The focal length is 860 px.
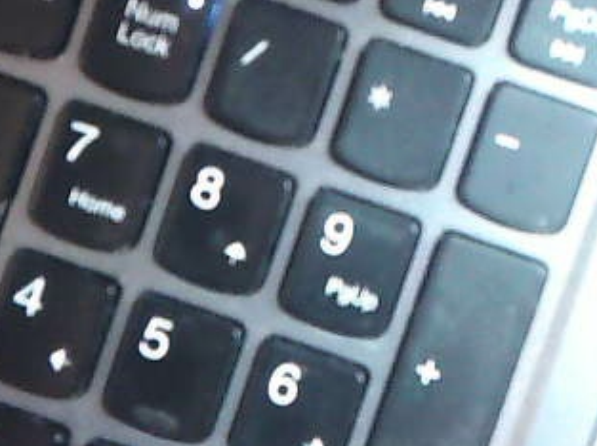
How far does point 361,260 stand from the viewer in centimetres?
10.3

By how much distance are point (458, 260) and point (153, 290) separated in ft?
0.120

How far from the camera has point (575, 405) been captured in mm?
105

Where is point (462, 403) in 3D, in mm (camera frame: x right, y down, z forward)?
(19, 21, 105)

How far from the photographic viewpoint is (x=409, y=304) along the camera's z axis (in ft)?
0.344

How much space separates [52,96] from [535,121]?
0.057m

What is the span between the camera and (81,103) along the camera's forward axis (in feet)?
0.336

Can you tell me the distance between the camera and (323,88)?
10.1cm

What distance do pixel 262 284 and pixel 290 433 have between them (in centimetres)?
1.8

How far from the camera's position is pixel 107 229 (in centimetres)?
10.4

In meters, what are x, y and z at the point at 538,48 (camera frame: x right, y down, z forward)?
(0.028, -0.020, 0.100)

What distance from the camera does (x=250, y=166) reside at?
10.2 centimetres

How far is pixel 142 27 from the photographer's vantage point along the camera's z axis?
0.331ft

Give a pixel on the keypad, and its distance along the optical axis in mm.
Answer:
(237, 244), 104 mm

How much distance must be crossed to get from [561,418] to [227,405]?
40 mm
